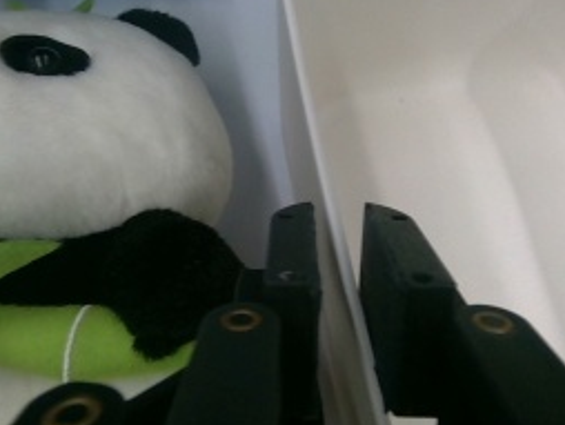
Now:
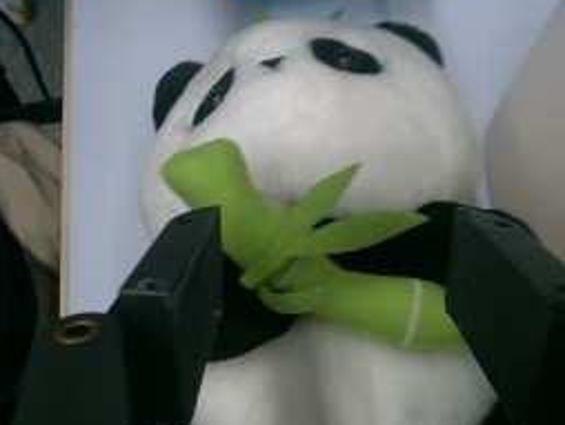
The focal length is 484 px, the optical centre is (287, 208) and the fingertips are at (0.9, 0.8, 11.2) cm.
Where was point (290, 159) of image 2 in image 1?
out of view
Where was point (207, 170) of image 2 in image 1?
out of view
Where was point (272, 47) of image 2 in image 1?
out of view
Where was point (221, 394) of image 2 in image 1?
out of view
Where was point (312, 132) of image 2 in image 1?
out of view
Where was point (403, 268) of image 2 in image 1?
[78, 294]
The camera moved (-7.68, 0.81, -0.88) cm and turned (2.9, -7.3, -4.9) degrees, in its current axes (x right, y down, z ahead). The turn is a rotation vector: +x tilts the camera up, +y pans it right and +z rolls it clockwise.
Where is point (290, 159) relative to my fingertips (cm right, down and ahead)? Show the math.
In image 1: out of view, so can't triangulate
Estimated depth: about 15.1 cm
Right of the camera = (x - centre x) * depth / focal length = (290 - 287) * 15.1 / 484 = 0.1 cm
Down from the camera = (y - centre y) * depth / focal length = (159 - 208) * 15.1 / 484 = -1.5 cm
From the fingertips = (right, down, depth) - fingertips = (0.1, -1.5, 15.1) - (0.9, 0.8, 11.2) = (-0.8, -2.3, 3.9) cm
Is that point where the fingertips would close? no
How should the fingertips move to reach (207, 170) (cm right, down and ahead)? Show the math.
In image 1: out of view, so can't triangulate
Estimated depth: about 11.7 cm
Right of the camera = (x - centre x) * depth / focal length = (207 - 287) * 11.7 / 484 = -1.9 cm
Down from the camera = (y - centre y) * depth / focal length = (170 - 208) * 11.7 / 484 = -0.9 cm
From the fingertips = (right, down, depth) - fingertips = (-1.9, -0.9, 11.7) - (0.9, 0.8, 11.2) = (-2.8, -1.7, 0.5) cm
Is that point where the fingertips would close? maybe
